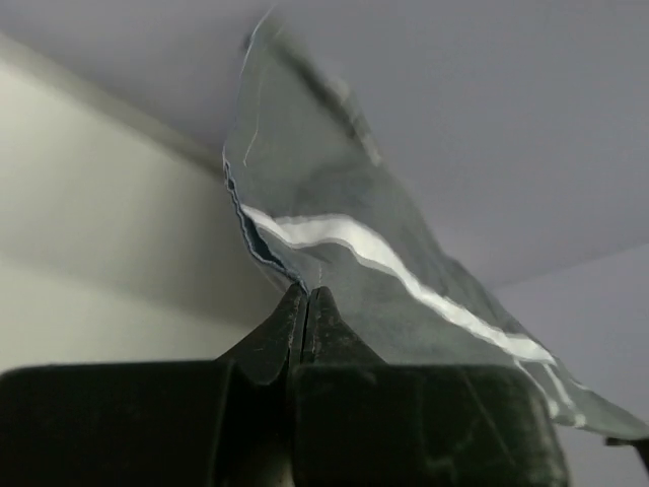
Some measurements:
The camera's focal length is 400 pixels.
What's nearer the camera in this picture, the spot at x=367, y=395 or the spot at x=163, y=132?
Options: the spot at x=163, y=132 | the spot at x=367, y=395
the spot at x=367, y=395
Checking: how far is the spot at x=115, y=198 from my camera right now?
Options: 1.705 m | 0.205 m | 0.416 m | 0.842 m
0.416 m
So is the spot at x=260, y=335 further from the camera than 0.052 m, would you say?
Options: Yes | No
Yes
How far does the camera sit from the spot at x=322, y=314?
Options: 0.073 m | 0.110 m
0.110 m
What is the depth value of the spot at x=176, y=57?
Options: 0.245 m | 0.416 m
0.416 m
